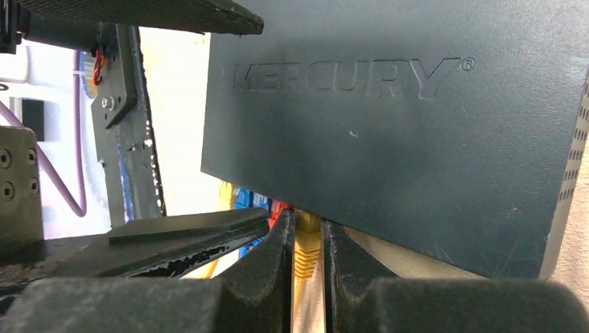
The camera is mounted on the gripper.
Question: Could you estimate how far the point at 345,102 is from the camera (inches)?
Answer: In camera coordinates, the point at 345,102 has a depth of 4.7 inches.

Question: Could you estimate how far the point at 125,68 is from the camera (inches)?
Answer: In camera coordinates, the point at 125,68 has a depth of 12.2 inches.

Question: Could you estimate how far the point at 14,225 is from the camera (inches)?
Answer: In camera coordinates, the point at 14,225 has a depth of 4.3 inches.

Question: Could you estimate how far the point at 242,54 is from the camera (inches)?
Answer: In camera coordinates, the point at 242,54 has a depth of 6.3 inches.

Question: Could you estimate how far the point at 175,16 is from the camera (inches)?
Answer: In camera coordinates, the point at 175,16 has a depth of 4.5 inches.

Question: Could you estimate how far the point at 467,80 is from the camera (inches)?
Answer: In camera coordinates, the point at 467,80 has a depth of 3.5 inches.

